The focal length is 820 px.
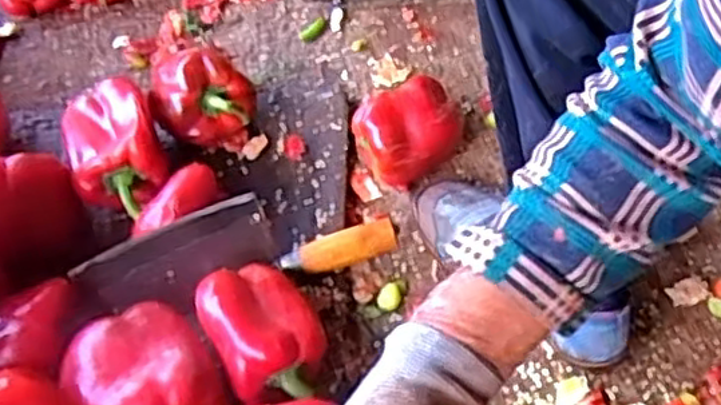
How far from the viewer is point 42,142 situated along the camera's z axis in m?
0.917

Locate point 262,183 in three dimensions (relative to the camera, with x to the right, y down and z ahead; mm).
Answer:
(-89, -21, 842)

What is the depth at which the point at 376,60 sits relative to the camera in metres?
0.935

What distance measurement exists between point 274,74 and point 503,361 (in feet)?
1.990

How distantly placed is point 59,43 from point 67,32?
18 millimetres

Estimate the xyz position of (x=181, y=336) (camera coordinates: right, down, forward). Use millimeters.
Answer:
(-128, 97, 682)

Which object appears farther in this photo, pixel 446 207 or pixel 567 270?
pixel 446 207

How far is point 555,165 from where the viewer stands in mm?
409

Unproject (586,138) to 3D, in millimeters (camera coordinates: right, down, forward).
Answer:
(114, -32, 402)

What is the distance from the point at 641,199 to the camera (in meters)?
0.399

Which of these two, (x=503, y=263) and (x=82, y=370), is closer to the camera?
(x=503, y=263)

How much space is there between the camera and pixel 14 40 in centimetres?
103.3

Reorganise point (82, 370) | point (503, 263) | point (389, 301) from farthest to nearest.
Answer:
point (389, 301) > point (82, 370) > point (503, 263)

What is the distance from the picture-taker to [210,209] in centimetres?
74.6

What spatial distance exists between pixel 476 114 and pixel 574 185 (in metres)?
0.483

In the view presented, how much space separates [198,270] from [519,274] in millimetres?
435

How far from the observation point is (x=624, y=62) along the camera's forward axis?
389 mm

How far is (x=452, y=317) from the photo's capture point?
15.65 inches

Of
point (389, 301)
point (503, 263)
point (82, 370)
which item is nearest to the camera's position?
point (503, 263)

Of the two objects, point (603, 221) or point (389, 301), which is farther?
point (389, 301)

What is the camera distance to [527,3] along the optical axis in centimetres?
52.8

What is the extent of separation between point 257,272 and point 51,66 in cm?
41.9

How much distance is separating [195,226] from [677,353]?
42.7cm
